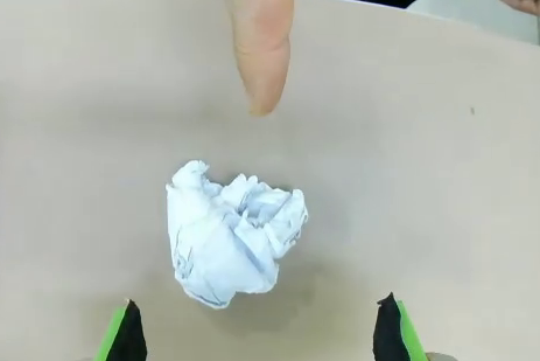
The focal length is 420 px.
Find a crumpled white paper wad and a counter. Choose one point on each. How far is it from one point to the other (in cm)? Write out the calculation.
Crumpled white paper wad: pixel (232, 234), depth: about 16.0 cm
Counter: pixel (463, 173), depth: about 18.3 cm
Difference in the image plane: about 11.4 cm
Depth difference = 18.3 - 16.0 = 2.3 cm
Straight-line distance = sqrt(difference in the image plane^2 + depth difference^2) = sqrt(11.4^2 + 2.3^2) = 11.6 cm
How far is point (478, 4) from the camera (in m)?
1.051
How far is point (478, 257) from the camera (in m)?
0.185
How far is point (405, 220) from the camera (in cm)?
18.3
